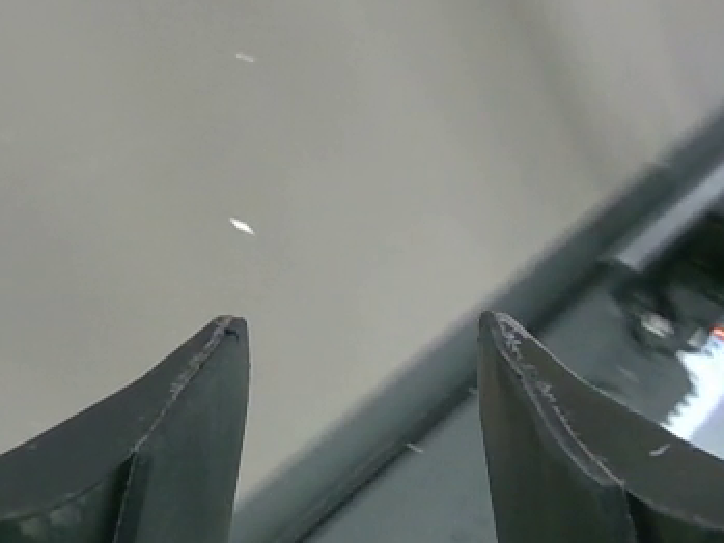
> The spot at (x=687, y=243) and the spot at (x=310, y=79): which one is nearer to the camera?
the spot at (x=310, y=79)
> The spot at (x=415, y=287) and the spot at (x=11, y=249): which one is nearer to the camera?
the spot at (x=11, y=249)
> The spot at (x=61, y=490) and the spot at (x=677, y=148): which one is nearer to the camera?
the spot at (x=61, y=490)
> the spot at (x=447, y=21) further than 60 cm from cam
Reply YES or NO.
NO
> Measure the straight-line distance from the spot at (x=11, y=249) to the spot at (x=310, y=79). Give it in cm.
18.2 cm
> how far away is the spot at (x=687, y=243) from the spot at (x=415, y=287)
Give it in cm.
22.8 cm
